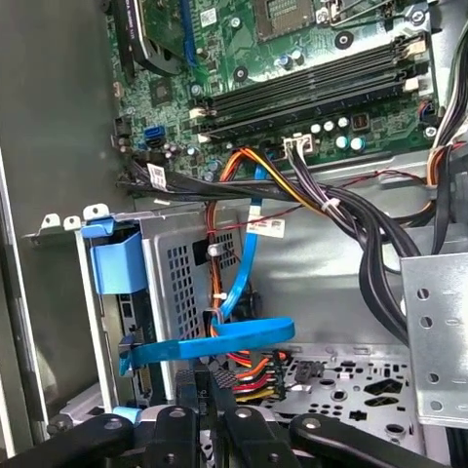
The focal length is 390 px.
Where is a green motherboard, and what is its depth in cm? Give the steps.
Pixel: (257, 49)
Opposite edges: (114, 90), (434, 90)
Span in pixels = 434 − 114 = 320 px
Actual span ≈ 25.1 cm
Depth = focal length × actual span / span in pixels = 390 × 25.1 / 320 = 30.6 cm
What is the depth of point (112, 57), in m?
0.358
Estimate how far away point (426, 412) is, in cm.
13.7
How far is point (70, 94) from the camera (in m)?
0.305
